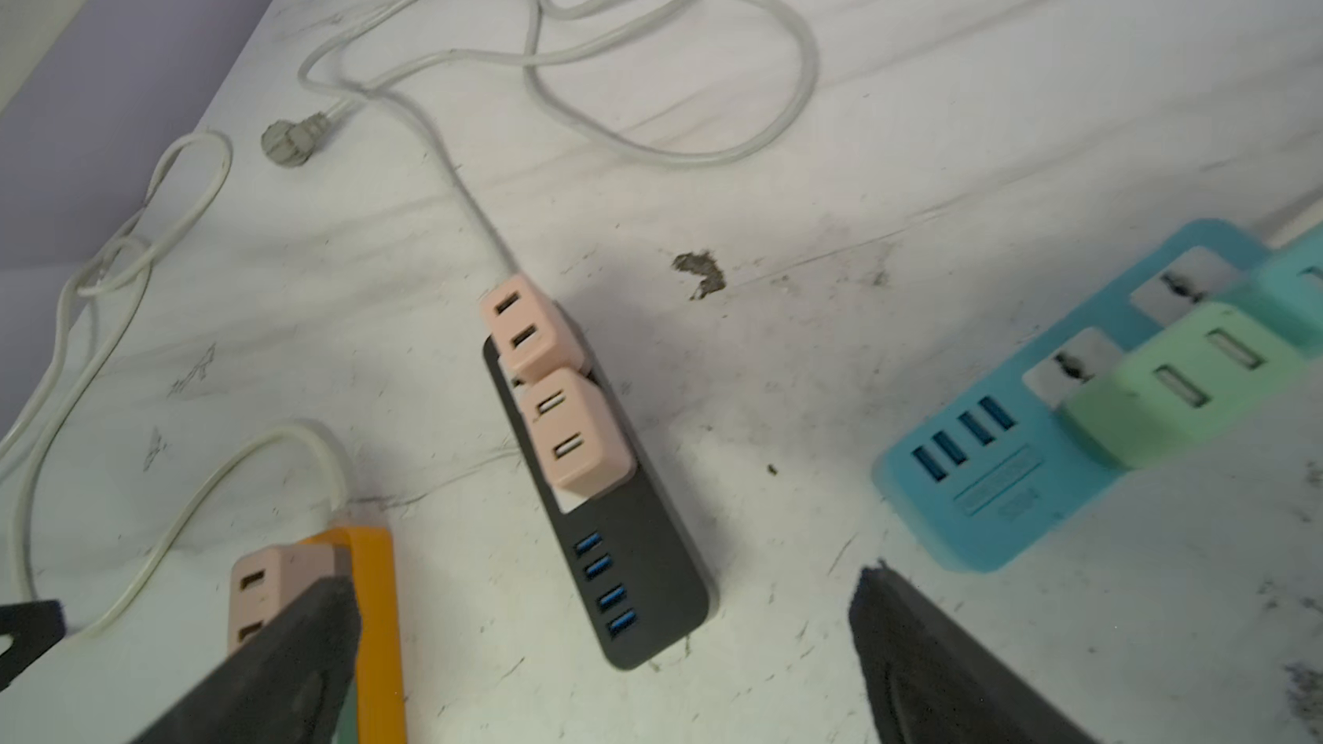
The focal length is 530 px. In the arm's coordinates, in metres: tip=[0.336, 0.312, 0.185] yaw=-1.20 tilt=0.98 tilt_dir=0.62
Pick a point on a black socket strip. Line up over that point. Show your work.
Black socket strip: pixel (653, 574)
Where the gripper would land: (710, 590)
Gap right in the image ~ -0.023 m
Gap up in the image ~ 0.006 m
Image right, in the arm's axes = (cos(yaw), sin(yaw)) = (cos(-1.20), sin(-1.20)) = (0.362, -0.932)
Image up, in the arm's axes = (-sin(yaw), cos(yaw)) = (0.932, 0.362)
Move = gap right * image right + gap up * image up = -0.023 * (0.362, -0.932) + 0.006 * (0.932, 0.362) = (-0.003, 0.024) m
Target = tip + move = (0.336, 0.312) + (-0.003, 0.024) = (0.333, 0.336) m
Distance to move = sqrt((-0.003)**2 + 0.024**2) = 0.024 m
Already lined up (within 0.02 m)? 0.024 >= 0.02, so no
